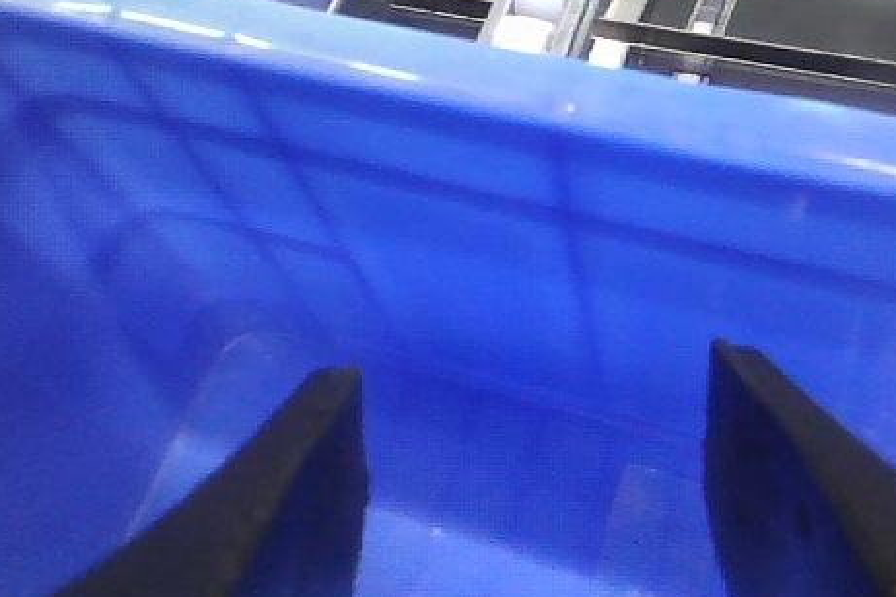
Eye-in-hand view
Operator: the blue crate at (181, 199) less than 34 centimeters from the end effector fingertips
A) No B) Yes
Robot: B) Yes
